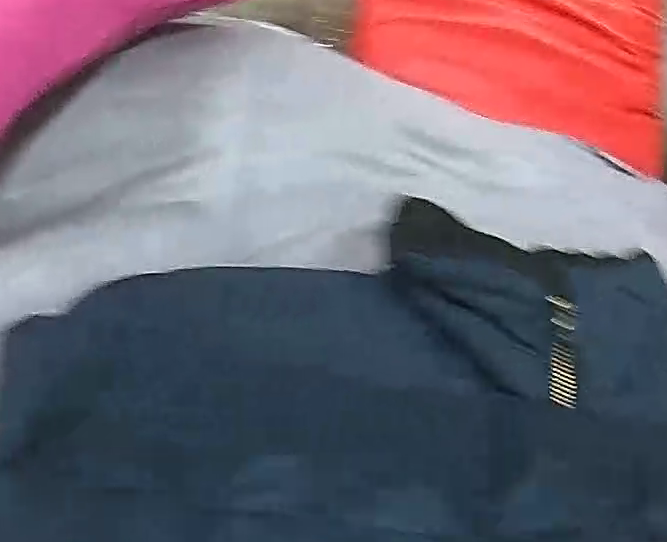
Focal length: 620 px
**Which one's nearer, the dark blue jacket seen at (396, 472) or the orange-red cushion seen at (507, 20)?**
The dark blue jacket is the nearer one.

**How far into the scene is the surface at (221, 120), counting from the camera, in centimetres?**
46.4 cm from the camera.

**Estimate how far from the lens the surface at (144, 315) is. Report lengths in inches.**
I'd estimate 10.6 in.

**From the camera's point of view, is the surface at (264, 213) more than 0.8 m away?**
Nope.

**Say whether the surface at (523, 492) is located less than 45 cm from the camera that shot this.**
Yep.

